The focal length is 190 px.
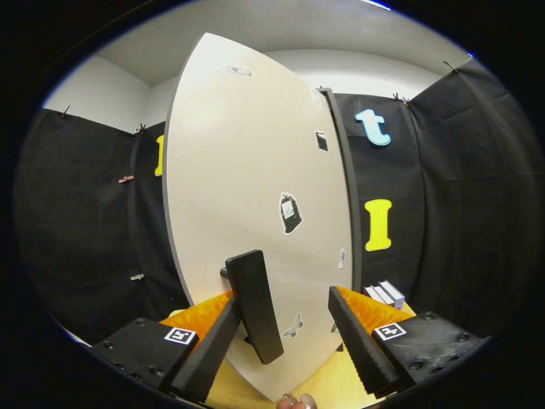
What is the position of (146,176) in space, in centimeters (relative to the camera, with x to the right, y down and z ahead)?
(-86.0, -22.7, 104.3)

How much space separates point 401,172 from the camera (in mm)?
877

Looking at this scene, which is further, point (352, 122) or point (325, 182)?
point (352, 122)

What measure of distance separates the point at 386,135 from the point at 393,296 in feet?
3.25

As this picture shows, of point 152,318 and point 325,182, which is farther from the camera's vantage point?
point 152,318

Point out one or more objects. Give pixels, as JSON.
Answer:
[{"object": "cabinet door", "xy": [252, 187]}, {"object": "door handle", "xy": [254, 305]}]

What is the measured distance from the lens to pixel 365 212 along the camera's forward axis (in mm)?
896

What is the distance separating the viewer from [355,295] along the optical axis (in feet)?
0.37

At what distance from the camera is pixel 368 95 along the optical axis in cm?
94.1

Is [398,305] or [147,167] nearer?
[398,305]

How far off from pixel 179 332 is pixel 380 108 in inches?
55.06

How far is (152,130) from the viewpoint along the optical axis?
3.621 feet

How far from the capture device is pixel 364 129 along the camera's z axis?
0.92 metres

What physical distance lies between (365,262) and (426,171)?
2.423 ft

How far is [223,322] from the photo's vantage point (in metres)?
0.09

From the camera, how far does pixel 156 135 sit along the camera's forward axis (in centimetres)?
107.9

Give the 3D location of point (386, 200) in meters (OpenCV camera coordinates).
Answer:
(0.619, -0.029, 0.883)

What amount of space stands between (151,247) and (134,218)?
26.2 cm
